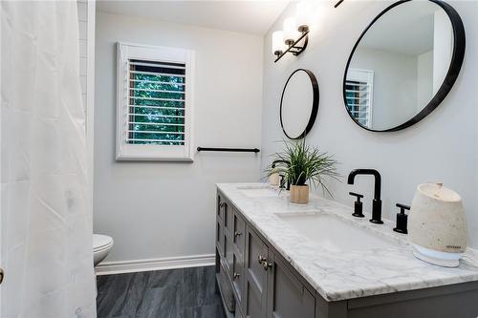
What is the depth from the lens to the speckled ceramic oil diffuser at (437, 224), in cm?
61.9
